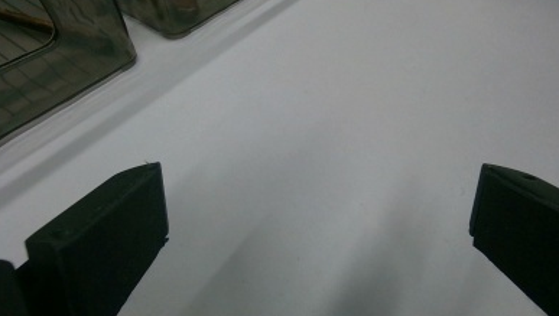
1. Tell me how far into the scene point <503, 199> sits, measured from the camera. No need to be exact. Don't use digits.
Three inches.
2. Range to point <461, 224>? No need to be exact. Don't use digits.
Five inches.
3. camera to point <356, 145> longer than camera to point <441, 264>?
Yep.
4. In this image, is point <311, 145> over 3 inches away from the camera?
Yep.
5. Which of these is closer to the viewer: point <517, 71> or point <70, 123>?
Point <70, 123>.
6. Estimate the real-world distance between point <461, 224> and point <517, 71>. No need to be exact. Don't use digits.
Five inches.
